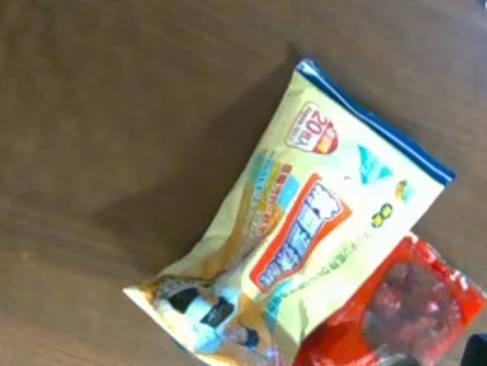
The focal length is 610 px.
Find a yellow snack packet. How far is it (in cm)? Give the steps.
Pixel: (339, 184)
Opposite edges: (202, 359), (383, 123)
Size in the image = sqrt((383 - 202)^2 + (359 - 123)^2) = 297 px
True size: about 20.5 cm
Distance = focal length * true size / size in the image = 610 * 20.5 / 297 = 42.1 cm
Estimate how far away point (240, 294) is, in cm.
40.5
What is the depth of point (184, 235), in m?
0.44
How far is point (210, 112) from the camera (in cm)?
43.9
